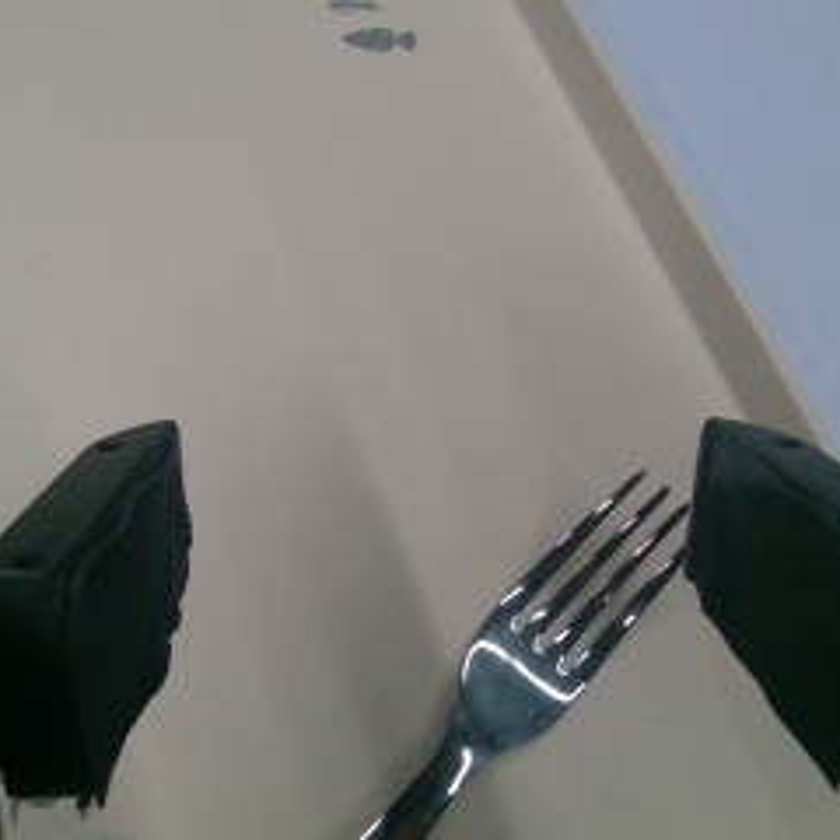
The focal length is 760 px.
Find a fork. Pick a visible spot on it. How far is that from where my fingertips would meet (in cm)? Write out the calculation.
Where the fingertips would meet: at (433, 464), depth ~ 11.2 cm
Fork: at (526, 670), depth ~ 16.3 cm
Forward = object depth - fingertip depth = 16.3 - 11.2 = 5.1 cm
Right of the fingertips ~ 2.4 cm
Down from the fingertips ~ 4.7 cm
Straight-line distance = sqrt(forward**2 + right**2 + down**2) = sqrt(5.1**2 + 2.4**2 + 4.7**2) = 7.3 cm
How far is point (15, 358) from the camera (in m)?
0.179
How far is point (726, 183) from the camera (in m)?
0.205
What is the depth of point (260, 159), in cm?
19.8
